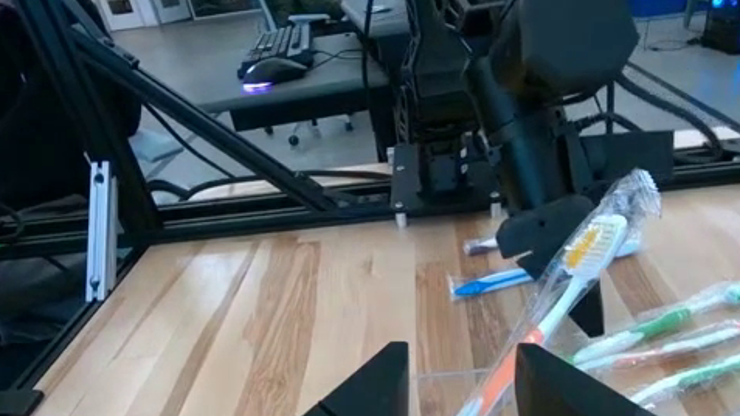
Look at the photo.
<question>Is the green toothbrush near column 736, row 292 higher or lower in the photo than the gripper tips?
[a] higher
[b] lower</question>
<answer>a</answer>
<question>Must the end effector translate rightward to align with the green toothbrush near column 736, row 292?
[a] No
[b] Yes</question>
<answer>b</answer>
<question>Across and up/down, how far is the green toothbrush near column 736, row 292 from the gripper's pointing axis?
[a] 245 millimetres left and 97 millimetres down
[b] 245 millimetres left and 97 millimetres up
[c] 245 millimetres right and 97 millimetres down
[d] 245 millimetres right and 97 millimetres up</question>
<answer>c</answer>
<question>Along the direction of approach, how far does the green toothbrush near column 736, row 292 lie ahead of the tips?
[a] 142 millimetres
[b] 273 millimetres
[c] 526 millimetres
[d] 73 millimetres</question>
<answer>b</answer>
